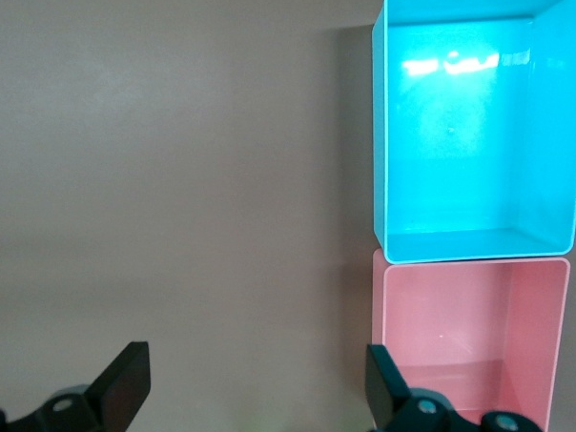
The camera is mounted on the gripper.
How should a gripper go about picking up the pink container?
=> Pinch one of its thin side walls near the rim, gently enough not to bend the plastic, and lift it slowly while keeping it level.
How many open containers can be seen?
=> There are two open containers.
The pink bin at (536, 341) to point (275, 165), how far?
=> Roughly 461 millimeters in a straight line.
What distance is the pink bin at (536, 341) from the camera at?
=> Approximately 535 millimeters.
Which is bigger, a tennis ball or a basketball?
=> A basketball is bigger than a tennis ball.
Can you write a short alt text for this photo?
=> Two empty plastic bins, one blue and one pink, sit side by side on a plain grey surface beyond a pair of black gripper fingers.
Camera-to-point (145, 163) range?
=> Close to 539 millimeters.
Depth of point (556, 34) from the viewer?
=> Roughly 466 millimeters.
